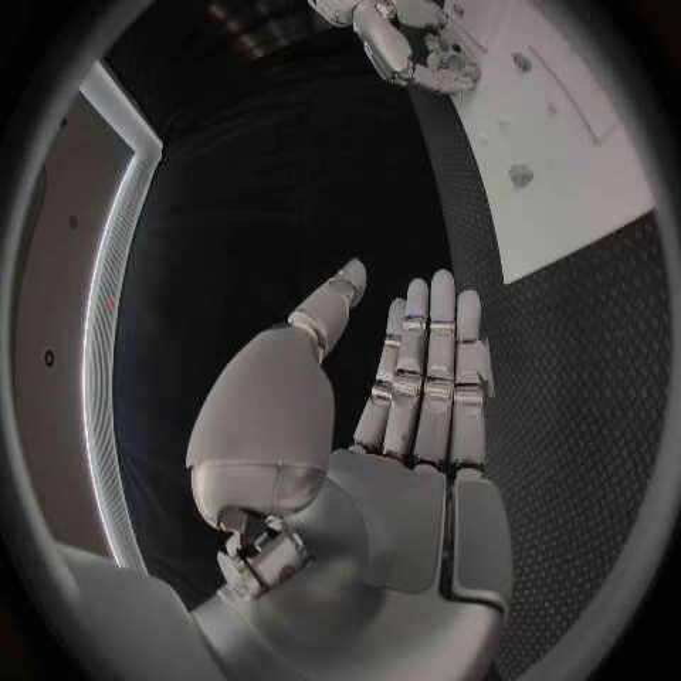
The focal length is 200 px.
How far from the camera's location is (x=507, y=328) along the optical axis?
0.181 meters

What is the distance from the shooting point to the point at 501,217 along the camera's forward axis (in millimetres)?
162

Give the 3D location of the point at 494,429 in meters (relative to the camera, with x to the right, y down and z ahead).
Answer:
(0.198, 0.093, 0.197)

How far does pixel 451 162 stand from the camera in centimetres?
25.0

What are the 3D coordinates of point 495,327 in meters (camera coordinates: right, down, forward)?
(0.196, -0.014, 0.202)

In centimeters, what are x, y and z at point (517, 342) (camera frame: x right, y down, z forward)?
(19.5, 0.2, 16.4)

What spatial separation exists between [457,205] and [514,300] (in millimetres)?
179

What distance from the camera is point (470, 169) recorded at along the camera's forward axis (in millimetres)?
204

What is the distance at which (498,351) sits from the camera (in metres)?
0.198

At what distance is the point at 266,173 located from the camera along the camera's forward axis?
62.2 centimetres

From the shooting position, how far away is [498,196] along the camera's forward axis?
15.9cm

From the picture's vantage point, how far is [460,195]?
0.248 meters

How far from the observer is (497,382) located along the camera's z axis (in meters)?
0.200
